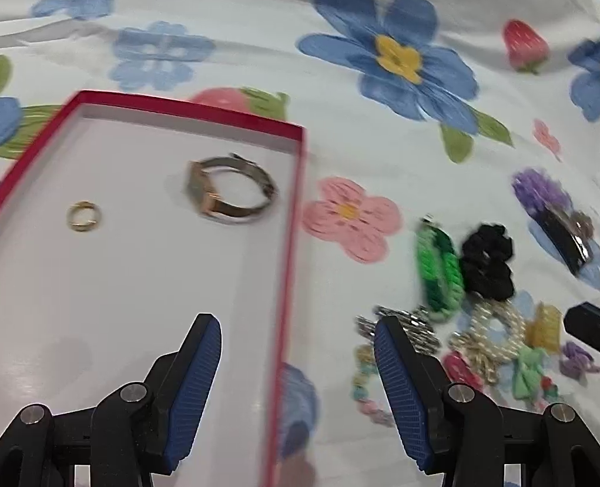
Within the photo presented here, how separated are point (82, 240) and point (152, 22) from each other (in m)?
0.27

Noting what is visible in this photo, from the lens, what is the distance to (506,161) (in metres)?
0.41

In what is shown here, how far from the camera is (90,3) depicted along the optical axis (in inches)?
11.61

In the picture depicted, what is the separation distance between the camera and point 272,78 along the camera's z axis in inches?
13.35

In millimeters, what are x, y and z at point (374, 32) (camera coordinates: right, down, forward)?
(103, -289, 431)

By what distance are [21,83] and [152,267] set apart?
0.25 meters

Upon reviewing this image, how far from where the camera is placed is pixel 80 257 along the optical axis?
0.20m

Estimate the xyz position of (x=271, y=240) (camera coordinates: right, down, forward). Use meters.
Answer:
(-0.019, -0.002, 0.247)

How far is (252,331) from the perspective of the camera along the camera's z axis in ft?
0.68

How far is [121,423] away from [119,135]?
266 mm

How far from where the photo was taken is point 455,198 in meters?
0.33

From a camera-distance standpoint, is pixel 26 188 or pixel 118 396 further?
pixel 26 188

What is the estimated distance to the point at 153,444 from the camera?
6.3 cm

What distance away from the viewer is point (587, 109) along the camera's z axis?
0.50m

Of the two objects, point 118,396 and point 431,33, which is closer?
point 118,396

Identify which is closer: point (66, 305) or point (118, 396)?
point (118, 396)

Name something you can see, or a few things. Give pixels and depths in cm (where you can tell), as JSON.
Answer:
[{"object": "watch", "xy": [228, 191], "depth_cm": 26.2}, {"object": "red-rimmed tray", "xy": [289, 218]}, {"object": "gold ring", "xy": [84, 215]}]

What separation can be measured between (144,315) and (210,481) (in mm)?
101
